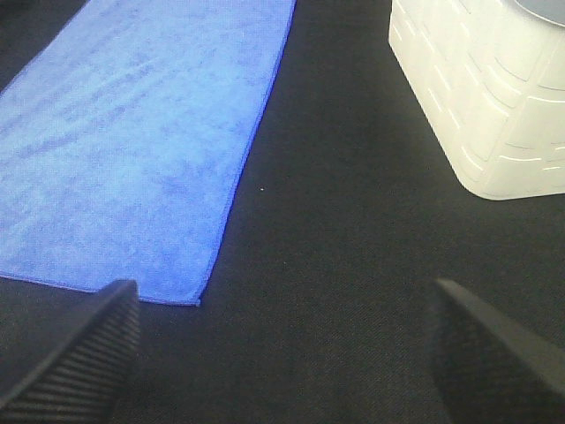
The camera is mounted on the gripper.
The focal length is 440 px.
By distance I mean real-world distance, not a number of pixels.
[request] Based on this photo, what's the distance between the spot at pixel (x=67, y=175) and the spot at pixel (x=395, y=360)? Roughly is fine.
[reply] Somewhere around 300 mm.
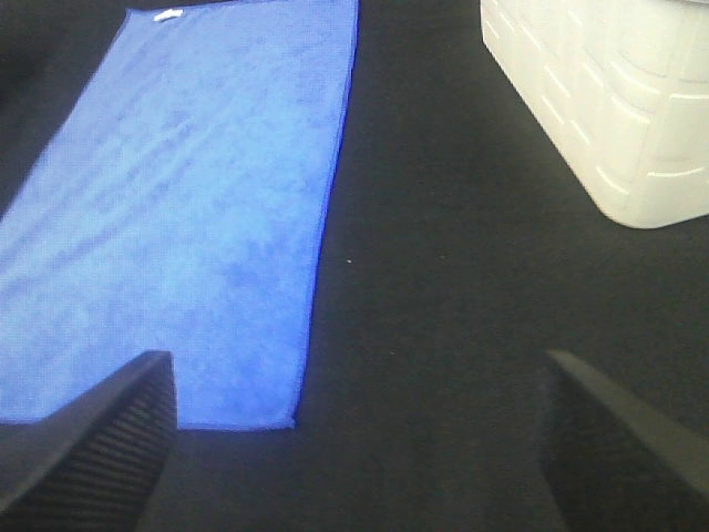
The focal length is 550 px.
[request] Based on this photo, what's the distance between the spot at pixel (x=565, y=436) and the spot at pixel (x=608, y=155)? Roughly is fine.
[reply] Somewhere around 231 mm.
